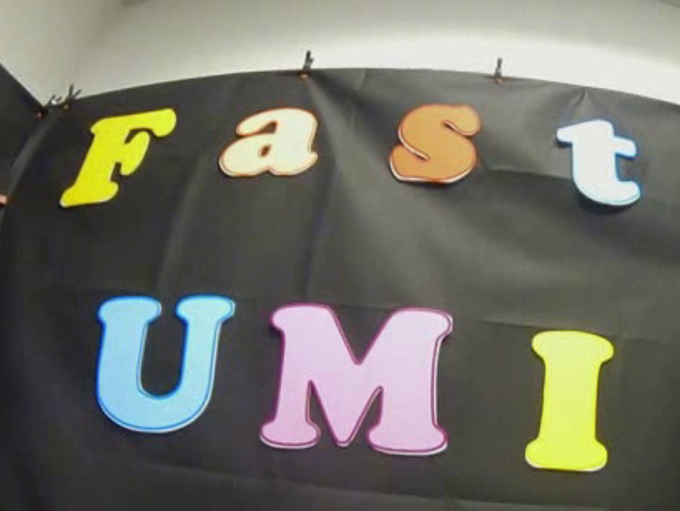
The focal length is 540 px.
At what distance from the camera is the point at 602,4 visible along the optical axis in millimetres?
1629

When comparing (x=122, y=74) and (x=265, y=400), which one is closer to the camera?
(x=265, y=400)

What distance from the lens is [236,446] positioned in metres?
0.98

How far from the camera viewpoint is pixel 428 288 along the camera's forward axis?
42.42 inches

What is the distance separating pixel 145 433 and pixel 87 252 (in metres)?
0.53

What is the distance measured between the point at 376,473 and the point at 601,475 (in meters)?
0.43

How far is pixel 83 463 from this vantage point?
39.92 inches

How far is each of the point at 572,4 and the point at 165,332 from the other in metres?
1.70

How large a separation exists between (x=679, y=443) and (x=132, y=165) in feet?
4.91

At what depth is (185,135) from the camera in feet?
4.54

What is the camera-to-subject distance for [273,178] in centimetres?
126.7

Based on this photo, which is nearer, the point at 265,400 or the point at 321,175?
the point at 265,400

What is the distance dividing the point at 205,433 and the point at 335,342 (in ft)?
1.08

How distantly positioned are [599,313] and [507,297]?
192 mm

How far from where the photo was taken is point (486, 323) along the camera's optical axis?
3.354 ft

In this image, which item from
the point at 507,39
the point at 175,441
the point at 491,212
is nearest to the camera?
the point at 175,441

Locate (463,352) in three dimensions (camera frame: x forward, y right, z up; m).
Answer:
(1.001, 0.233, -0.209)

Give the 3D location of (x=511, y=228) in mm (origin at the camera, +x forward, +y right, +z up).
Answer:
(1122, 354, 72)

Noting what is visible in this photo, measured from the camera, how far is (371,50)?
4.889ft

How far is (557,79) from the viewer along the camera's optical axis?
4.426 feet

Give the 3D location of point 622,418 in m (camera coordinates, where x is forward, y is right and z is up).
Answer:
(0.888, 0.534, -0.344)

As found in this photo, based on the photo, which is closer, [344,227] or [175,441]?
[175,441]

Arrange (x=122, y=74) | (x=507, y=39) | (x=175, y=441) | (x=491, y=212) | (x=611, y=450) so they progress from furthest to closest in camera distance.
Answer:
(x=122, y=74)
(x=507, y=39)
(x=491, y=212)
(x=175, y=441)
(x=611, y=450)
